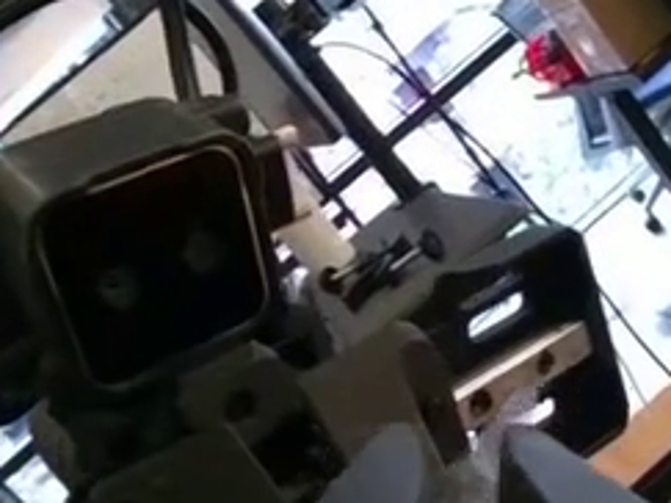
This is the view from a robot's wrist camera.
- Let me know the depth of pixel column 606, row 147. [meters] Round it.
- Approximately 3.41 m
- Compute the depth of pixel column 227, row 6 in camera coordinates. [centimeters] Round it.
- Approximately 99 cm
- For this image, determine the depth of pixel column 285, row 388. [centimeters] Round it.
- Approximately 18 cm
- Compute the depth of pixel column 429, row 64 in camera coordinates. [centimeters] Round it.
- Approximately 356 cm
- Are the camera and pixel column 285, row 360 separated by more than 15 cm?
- Yes
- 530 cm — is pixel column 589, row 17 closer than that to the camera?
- Yes
